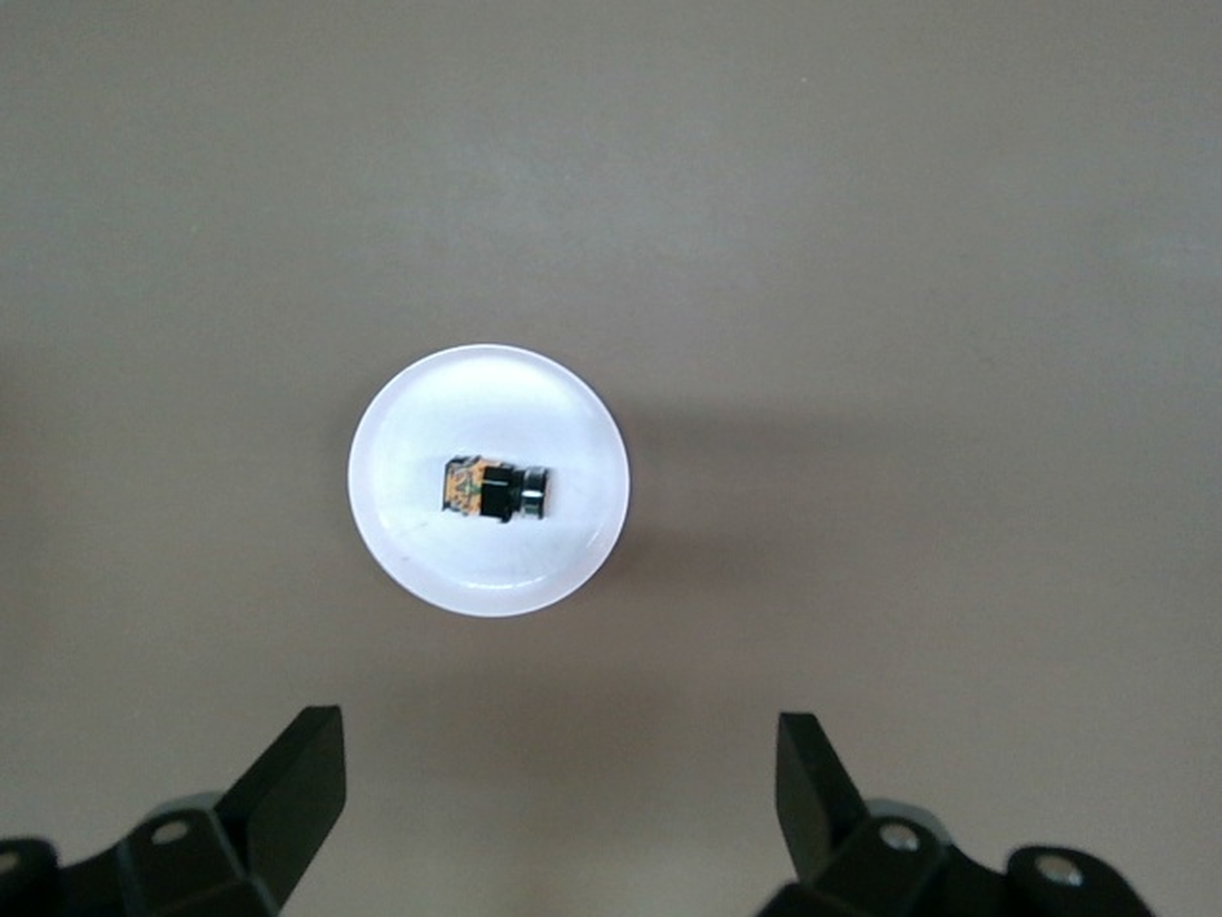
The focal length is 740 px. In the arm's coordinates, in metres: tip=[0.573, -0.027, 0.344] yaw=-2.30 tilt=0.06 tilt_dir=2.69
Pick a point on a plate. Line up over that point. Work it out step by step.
Plate: pixel (405, 551)
Where the gripper would land: (585, 461)
Gap right in the image ≈ -0.125 m
Gap up in the image ≈ -0.061 m
Image right, in the arm's axes = (cos(yaw), sin(yaw)) = (cos(-2.30), sin(-2.30)) = (-0.666, -0.746)
Image up, in the arm's axes = (-sin(yaw), cos(yaw)) = (0.746, -0.666)
Move = gap right · image right + gap up · image up = -0.125 · (-0.666, -0.746) + (-0.061) · (0.746, -0.666) = (0.038, 0.134) m
Goal = tip + move = (0.573, -0.027) + (0.038, 0.134) = (0.611, 0.107) m
Distance to move = √(0.038² + 0.134²) = 0.139 m
Lined up already (within 0.02 m)? 0.139 ≥ 0.02, so no
